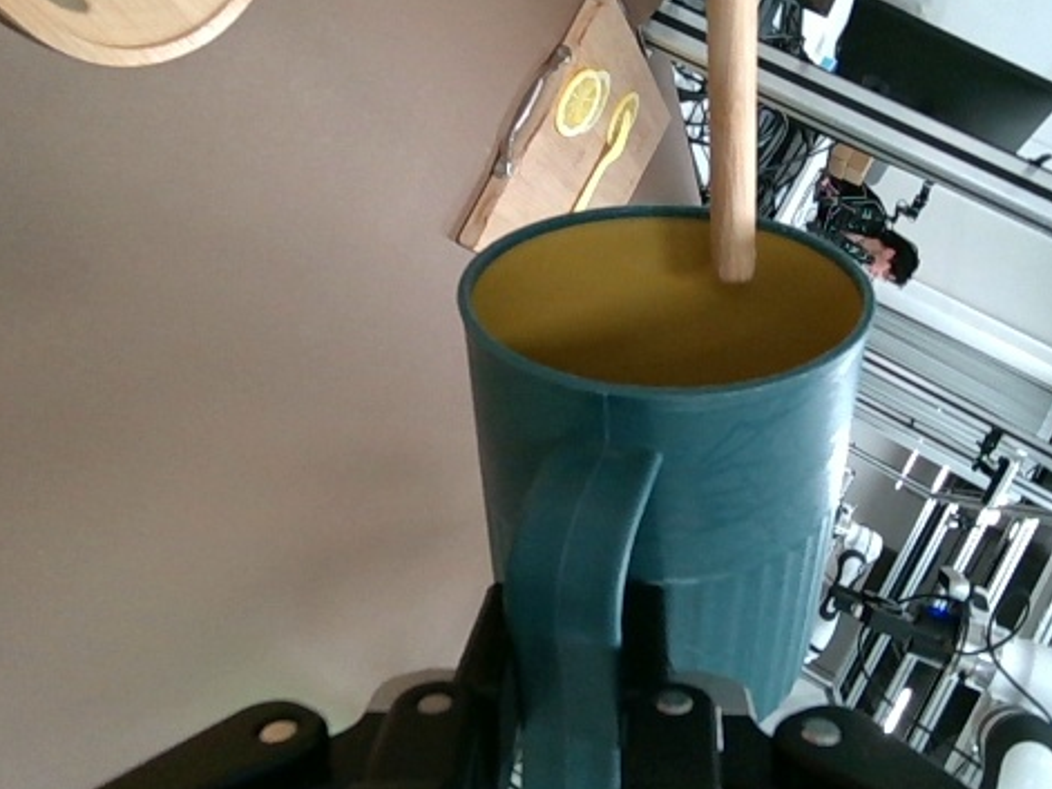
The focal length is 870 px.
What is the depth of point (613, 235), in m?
0.18
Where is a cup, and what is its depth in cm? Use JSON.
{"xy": [662, 407], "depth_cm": 13.1}
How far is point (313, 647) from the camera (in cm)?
84.0
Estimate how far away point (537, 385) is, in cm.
13.7
